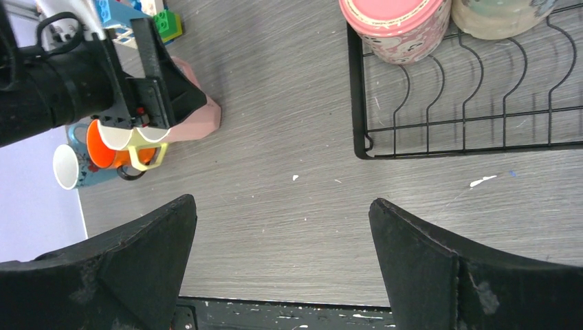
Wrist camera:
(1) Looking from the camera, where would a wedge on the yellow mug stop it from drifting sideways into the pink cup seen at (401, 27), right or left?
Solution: Right
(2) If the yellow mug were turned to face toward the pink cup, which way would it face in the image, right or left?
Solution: Right
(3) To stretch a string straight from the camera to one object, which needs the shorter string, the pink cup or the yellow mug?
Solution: The pink cup
